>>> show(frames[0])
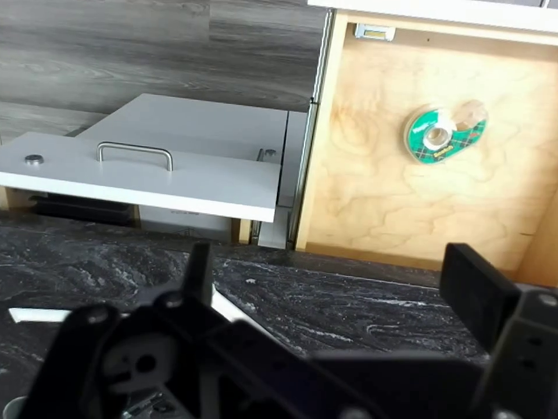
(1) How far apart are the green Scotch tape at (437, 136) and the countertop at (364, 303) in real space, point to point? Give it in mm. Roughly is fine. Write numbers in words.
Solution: two hundred thirty-two millimetres
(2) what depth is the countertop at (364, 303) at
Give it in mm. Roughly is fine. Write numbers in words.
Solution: five hundred eighteen millimetres
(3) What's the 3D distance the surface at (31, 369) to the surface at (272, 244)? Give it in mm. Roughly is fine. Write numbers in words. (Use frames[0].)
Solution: four hundred one millimetres
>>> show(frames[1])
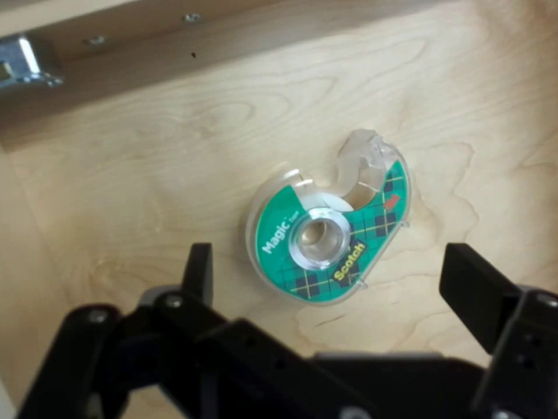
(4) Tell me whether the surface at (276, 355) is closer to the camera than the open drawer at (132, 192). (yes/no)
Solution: yes
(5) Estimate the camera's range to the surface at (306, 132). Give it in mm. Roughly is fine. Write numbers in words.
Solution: two hundred thirty-seven millimetres
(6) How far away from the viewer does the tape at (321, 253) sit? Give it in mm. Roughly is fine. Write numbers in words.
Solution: two hundred twenty-nine millimetres
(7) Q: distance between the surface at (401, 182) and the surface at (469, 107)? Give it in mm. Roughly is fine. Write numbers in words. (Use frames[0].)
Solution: one hundred twenty-four millimetres
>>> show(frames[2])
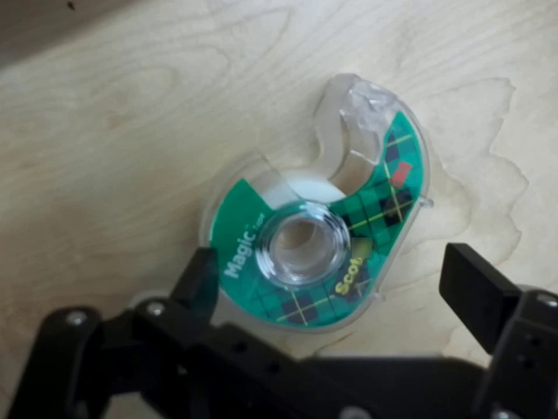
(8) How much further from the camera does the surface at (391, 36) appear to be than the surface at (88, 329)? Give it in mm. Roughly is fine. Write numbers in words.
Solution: sixty-seven millimetres
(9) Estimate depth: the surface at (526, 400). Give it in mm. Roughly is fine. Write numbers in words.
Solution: seventy-six millimetres
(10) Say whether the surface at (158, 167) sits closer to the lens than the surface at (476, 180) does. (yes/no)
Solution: yes
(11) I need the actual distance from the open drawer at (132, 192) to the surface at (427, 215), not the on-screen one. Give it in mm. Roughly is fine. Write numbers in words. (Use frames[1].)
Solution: one hundred seventy-four millimetres
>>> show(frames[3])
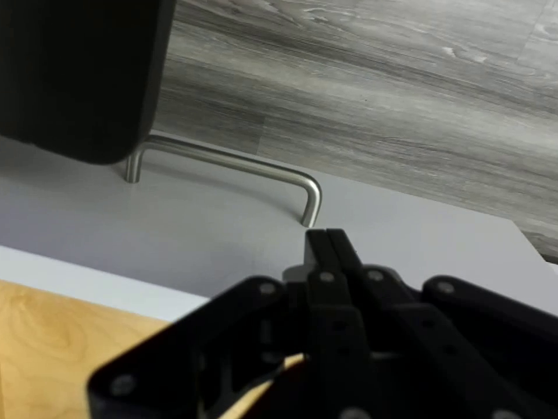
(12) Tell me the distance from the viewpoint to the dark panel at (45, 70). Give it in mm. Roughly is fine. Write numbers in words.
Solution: one hundred sixty-two millimetres
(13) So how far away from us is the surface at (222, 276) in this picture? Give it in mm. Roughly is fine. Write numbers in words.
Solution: one hundred ninety-four millimetres
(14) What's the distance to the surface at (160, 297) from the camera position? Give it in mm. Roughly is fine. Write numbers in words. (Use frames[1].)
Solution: one hundred fourteen millimetres
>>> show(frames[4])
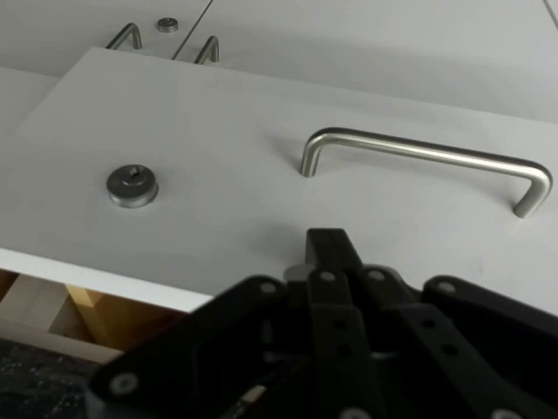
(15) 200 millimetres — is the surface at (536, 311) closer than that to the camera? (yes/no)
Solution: yes
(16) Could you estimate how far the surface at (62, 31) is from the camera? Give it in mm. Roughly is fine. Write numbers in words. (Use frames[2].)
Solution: one hundred forty-two millimetres
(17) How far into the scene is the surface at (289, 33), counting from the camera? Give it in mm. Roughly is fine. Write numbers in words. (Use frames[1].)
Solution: two hundred twenty-three millimetres
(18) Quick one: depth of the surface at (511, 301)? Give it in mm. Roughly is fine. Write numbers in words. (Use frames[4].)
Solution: one hundred nineteen millimetres
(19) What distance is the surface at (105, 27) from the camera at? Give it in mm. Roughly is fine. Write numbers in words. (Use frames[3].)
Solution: one hundred fifty-five millimetres
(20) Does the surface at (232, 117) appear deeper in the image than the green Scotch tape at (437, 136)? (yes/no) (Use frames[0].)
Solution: yes
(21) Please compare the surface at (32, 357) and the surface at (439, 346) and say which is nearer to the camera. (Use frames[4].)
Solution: the surface at (439, 346)
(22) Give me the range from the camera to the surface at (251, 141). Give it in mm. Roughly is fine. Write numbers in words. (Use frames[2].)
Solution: one hundred sixty-six millimetres
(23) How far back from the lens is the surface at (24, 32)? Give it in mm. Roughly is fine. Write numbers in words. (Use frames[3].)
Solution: one hundred fifty-six millimetres
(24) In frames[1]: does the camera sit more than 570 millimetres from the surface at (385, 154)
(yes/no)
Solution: no
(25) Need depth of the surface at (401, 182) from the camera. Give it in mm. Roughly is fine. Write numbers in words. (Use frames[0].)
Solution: six hundred ten millimetres
